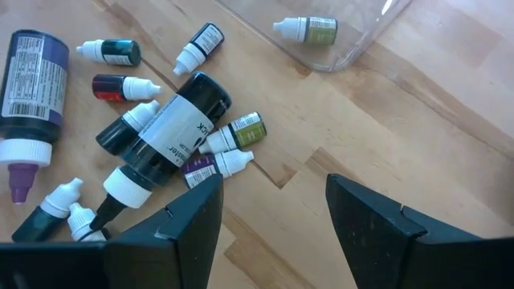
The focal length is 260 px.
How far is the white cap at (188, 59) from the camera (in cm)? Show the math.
True size ≈ 2.6 cm
Edges: (175, 73), (198, 50)
Size in the image = √((198 − 175)² + (73 − 50)²) = 33 px
Depth = focal length × true size / size in the image = 260 × 2.6 / 33 = 20.5 cm
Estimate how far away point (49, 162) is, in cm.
18.1
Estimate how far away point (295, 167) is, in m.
0.188
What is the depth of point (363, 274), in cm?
7.9
